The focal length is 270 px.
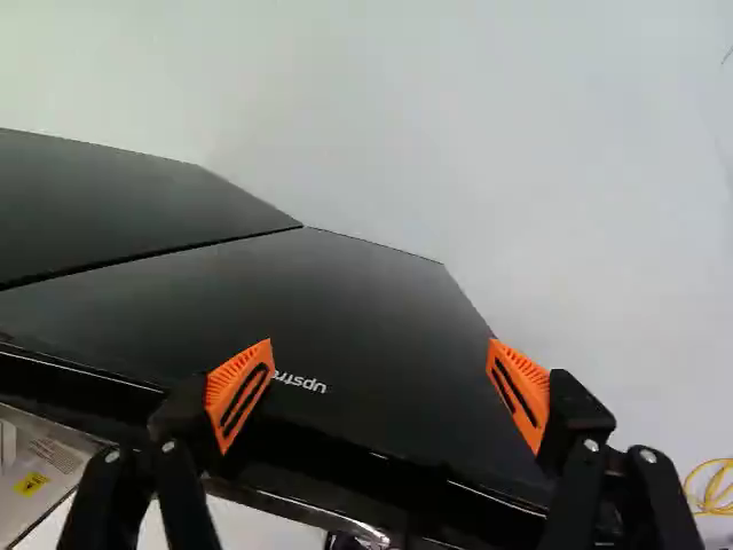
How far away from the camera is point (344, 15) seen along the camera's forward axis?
0.738 m

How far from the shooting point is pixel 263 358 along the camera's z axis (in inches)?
6.75

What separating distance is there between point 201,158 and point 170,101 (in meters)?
0.186

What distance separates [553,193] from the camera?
81.9 centimetres

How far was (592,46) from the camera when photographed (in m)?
0.714

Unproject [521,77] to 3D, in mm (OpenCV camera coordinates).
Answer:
(400, -582, 746)

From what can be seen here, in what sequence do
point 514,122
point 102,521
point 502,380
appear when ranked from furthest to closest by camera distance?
point 514,122
point 502,380
point 102,521

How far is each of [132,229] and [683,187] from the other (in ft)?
4.365

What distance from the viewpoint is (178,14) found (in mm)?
765

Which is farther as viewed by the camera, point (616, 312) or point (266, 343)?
point (616, 312)

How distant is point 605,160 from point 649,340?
0.621 m

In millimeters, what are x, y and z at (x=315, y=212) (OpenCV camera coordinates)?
(-201, -243, 890)

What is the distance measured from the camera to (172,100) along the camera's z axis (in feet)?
2.733

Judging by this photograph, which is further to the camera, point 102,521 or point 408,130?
point 408,130

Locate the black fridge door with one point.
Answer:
(345, 322)

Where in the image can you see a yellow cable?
[710, 487]

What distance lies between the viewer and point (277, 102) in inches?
31.97

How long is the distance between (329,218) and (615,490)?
0.878 meters

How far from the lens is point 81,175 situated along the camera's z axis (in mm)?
414

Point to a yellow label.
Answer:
[31, 485]
